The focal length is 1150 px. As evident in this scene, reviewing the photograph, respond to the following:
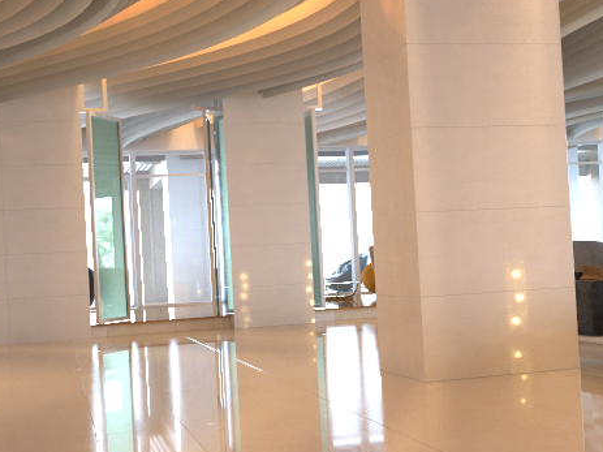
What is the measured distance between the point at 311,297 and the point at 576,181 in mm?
11486

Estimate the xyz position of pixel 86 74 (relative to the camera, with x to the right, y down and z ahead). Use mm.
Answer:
(-2841, -2017, 15904)

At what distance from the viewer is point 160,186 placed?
83.2ft

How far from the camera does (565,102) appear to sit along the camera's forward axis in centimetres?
1987

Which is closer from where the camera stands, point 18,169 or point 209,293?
point 18,169

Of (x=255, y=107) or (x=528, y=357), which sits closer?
(x=528, y=357)

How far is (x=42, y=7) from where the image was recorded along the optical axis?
12.2 meters

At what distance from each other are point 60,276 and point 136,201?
7.51 m

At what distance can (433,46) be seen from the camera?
28.0 ft

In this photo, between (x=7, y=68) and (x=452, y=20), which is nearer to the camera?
(x=452, y=20)

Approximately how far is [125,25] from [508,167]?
6997 millimetres

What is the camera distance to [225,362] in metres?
11.4

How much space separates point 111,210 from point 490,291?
10.7m

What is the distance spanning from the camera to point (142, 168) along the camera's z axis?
83.0ft

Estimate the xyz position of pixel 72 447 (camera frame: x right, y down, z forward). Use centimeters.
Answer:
(-122, 119, 638)

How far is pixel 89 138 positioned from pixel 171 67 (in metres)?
1.72

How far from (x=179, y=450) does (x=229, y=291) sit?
1212 cm

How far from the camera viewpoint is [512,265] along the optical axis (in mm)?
8599

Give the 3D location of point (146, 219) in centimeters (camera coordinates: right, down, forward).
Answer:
(-328, -14, 2527)

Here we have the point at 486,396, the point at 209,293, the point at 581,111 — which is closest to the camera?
the point at 486,396

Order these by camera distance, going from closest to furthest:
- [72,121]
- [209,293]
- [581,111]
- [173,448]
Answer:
1. [173,448]
2. [72,121]
3. [581,111]
4. [209,293]

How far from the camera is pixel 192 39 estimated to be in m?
13.8

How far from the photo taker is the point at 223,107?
17918 millimetres
